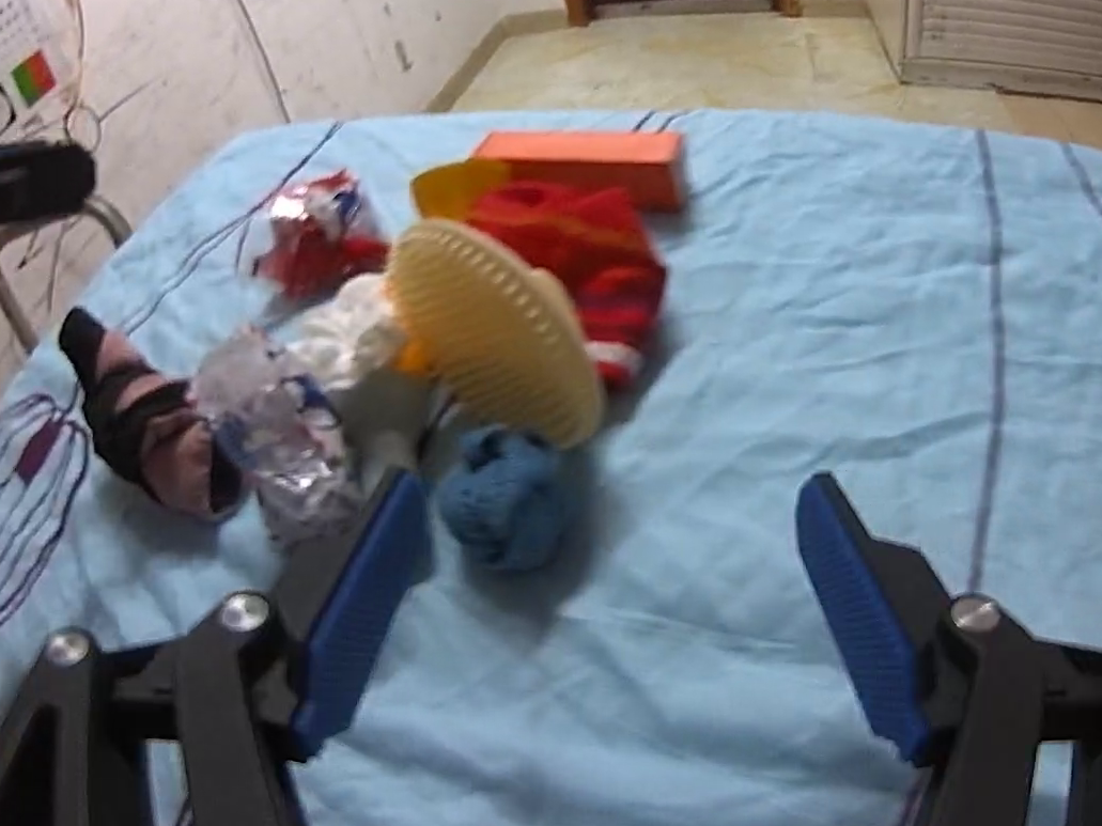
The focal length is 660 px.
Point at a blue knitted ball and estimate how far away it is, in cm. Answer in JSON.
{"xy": [505, 501], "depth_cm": 15.2}
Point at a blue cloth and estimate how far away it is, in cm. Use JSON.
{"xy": [611, 800], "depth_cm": 11.9}
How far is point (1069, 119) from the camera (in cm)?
154.1
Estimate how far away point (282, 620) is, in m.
0.072
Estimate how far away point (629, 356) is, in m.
0.200
